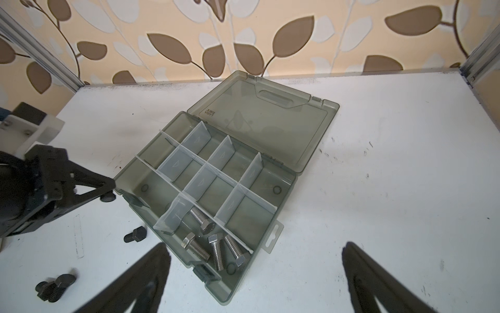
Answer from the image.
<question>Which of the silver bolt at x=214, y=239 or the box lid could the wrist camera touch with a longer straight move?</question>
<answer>the box lid</answer>
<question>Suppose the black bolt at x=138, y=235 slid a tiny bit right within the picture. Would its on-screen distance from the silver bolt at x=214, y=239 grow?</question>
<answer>no</answer>
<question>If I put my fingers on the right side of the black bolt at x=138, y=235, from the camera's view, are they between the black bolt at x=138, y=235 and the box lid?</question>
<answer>yes</answer>
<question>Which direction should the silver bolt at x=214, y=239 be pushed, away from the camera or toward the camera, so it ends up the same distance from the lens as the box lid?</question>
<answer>away from the camera</answer>
